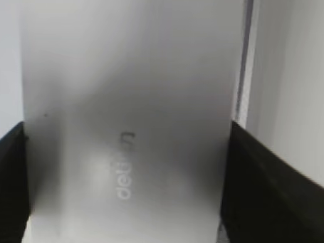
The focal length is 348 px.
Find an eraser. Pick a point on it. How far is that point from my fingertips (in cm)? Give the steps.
Where the fingertips would meet: at (124, 142), depth ≈ 12.1 cm
Eraser: at (129, 89), depth ≈ 10.5 cm
Forward = object depth - fingertip depth = 10.5 - 12.1 = -1.6 cm
Right of the fingertips ≈ 0.2 cm
Down from the fingertips ≈ -2.0 cm
Total distance = √(forward² + right² + down²) = √((-1.6)² + 0.2² + (-2.0)²) = 2.6 cm
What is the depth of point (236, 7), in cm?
9.8
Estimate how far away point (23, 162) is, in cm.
10.2
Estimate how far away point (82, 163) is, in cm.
11.1
